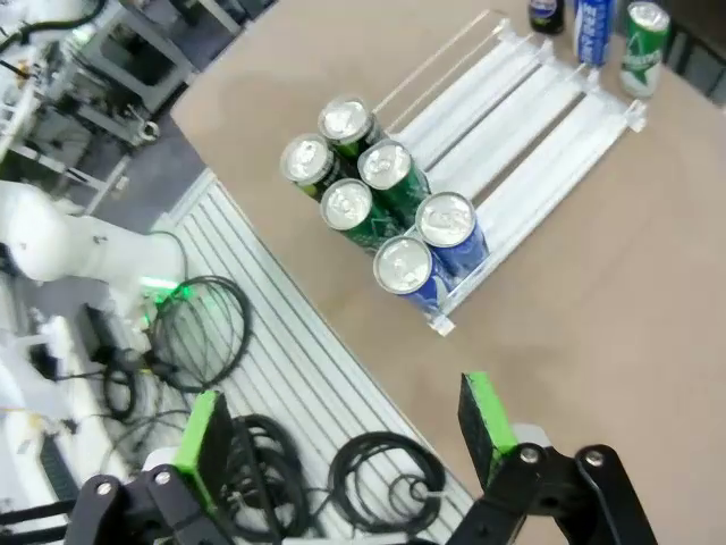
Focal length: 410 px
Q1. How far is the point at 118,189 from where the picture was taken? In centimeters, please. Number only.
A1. 219.3

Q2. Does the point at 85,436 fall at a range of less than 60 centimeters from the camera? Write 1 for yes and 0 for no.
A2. 0

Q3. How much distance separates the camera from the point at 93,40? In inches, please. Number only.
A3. 59.5

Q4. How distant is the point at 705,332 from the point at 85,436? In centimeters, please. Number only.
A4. 116.2

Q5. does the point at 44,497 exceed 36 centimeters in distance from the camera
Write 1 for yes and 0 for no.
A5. 1

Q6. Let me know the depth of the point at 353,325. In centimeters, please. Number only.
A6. 51.0

